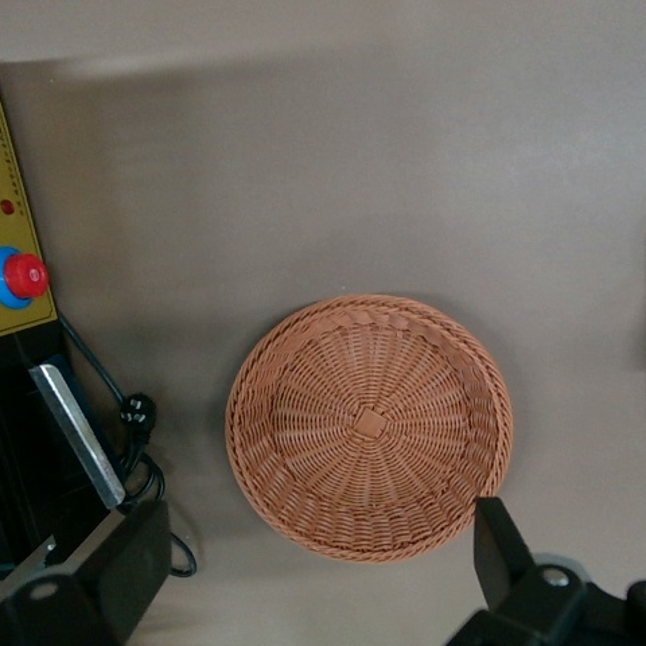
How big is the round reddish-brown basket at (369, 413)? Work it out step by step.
Real span ≈ 28.9 cm
Edge pixels: (226, 427), (512, 427)
Apparent span = 512 - 226 = 286 px
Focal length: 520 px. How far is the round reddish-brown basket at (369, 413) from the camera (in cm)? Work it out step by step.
Depth = focal length * real span / apparent span = 520 * 28.9 / 286 = 52.5 cm
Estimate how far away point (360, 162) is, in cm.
53.0
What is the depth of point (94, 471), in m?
0.487
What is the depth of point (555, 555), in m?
0.628
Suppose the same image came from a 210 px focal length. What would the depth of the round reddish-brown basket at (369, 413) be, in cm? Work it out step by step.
Depth = focal length * real span / apparent span = 210 * 28.9 / 286 = 21.2 cm
